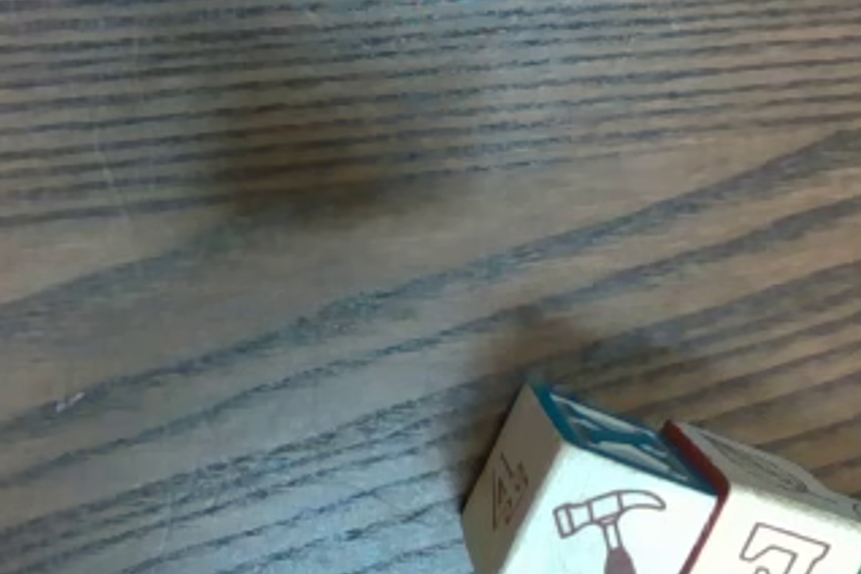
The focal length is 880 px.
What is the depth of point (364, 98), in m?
0.141
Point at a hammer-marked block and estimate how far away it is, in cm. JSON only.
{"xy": [588, 507], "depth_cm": 13.6}
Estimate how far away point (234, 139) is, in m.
0.139
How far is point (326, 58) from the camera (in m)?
0.138
